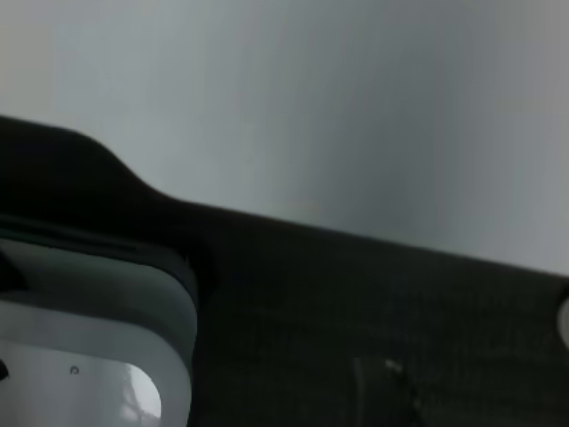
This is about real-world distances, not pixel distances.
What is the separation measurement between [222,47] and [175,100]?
0.036 meters

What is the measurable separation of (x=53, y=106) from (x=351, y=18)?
0.511ft

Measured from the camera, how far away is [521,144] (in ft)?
1.452

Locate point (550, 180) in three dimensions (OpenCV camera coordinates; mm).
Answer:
(136, -17, 449)

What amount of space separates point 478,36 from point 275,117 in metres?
0.107

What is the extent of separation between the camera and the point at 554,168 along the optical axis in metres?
0.447

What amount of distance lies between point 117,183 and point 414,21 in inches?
6.75

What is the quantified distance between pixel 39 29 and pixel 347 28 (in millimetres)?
153

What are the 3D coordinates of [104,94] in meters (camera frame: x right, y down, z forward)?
(-0.091, -0.060, 0.420)

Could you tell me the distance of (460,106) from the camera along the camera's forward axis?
17.13 inches

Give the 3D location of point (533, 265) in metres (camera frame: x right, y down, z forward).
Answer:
(0.131, 0.027, 0.460)

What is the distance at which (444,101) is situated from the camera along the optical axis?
0.434 m

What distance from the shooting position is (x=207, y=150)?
43.1cm

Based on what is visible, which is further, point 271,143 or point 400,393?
point 271,143

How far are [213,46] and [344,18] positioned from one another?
0.067 metres

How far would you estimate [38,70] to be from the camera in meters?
0.414

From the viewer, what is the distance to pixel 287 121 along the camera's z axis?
1.411 ft

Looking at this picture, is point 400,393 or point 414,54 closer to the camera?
point 400,393

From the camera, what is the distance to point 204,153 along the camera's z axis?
43.1 centimetres

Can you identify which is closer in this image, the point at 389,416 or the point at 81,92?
the point at 389,416

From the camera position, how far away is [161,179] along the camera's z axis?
43.3 centimetres
